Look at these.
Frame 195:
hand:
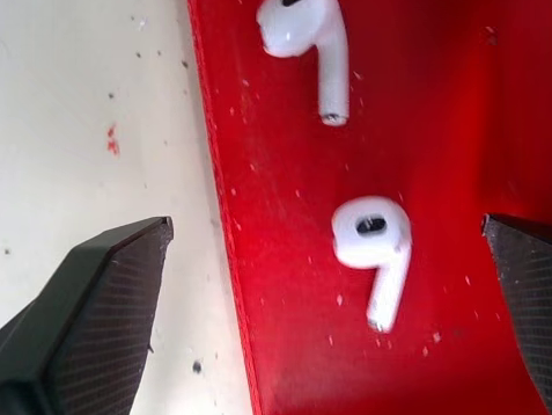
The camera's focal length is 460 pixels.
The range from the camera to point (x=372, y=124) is 11.4 cm.
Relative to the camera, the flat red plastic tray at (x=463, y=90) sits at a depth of 10.8 cm.
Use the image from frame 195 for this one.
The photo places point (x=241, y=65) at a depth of 11.4 cm.
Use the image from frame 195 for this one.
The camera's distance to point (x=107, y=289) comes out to 7.3 cm.
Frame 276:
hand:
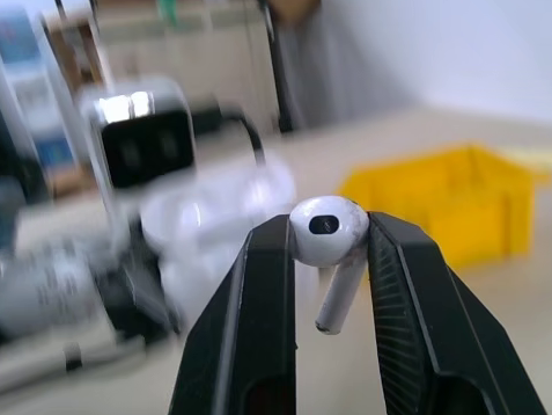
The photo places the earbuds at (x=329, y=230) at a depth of 9.9 cm.
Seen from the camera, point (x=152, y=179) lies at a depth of 22.3 cm.
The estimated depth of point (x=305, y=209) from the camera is 10.0 cm.
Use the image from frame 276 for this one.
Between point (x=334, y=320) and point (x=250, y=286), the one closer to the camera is point (x=250, y=286).
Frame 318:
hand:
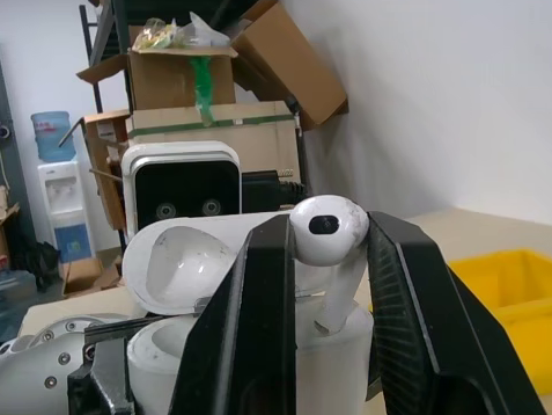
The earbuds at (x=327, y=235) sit 9.2 cm from the camera.
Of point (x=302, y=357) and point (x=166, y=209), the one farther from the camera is point (x=166, y=209).
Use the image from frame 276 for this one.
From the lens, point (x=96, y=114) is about 20.7 cm away.
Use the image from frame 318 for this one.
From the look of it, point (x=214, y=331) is 6.5 cm from the camera.
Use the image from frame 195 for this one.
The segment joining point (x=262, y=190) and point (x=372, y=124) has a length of 3.3 cm.
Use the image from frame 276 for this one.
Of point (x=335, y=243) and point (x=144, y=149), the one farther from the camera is point (x=144, y=149).
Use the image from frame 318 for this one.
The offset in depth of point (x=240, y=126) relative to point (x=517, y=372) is 119.2 cm.
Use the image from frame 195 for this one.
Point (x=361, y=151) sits 11.5 cm from the camera.
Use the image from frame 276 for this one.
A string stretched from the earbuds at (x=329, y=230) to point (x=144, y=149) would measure 14.3 cm.
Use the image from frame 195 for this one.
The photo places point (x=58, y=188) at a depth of 13.2 cm.
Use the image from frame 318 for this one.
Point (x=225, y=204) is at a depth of 20.4 cm.
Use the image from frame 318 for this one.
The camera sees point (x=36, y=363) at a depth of 23.2 cm.
